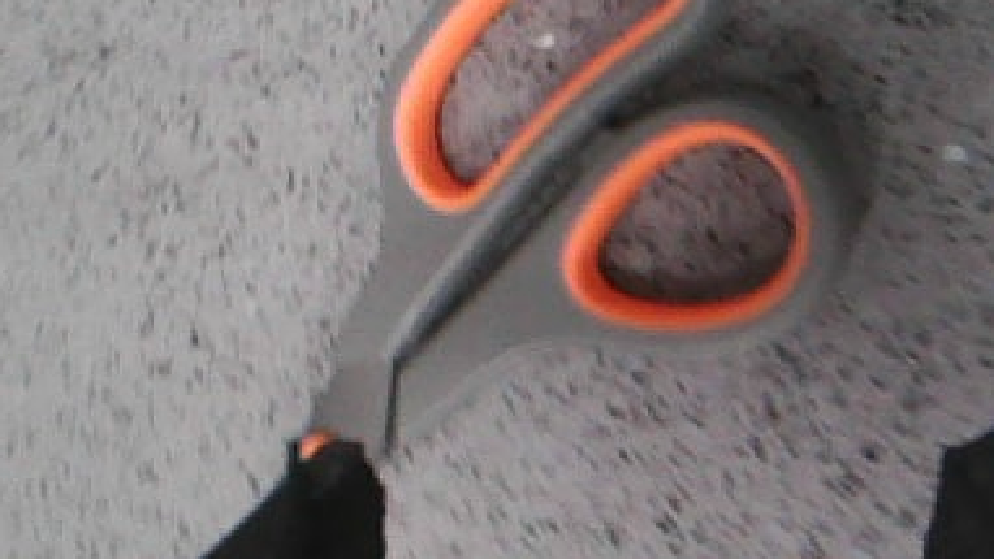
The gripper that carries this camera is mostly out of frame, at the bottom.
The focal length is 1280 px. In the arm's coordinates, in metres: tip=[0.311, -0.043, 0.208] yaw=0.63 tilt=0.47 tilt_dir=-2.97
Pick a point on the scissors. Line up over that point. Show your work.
Scissors: at (490, 256)
Going straight down, the gripper lands at: (876, 322)
Error right in the picture ≈ -0.062 m
Error up in the picture ≈ 0.005 m
Picture right, in the arm's axes = (cos(yaw), sin(yaw)) = (cos(0.63), sin(0.63)) = (0.808, 0.589)
Picture up, in the arm's axes = (-sin(yaw), cos(yaw)) = (-0.589, 0.808)
Move = error right × picture right + error up × picture up = -0.062 × (0.808, 0.589) + 0.005 × (-0.589, 0.808) = (-0.053, -0.032) m
New position = tip + move = (0.311, -0.043) + (-0.053, -0.032) = (0.258, -0.075) m
Length of the move = √((-0.053)² + (-0.032)²) = 0.062 m
Lined up already (within 0.02 m)? 0.062 ≥ 0.02, so no
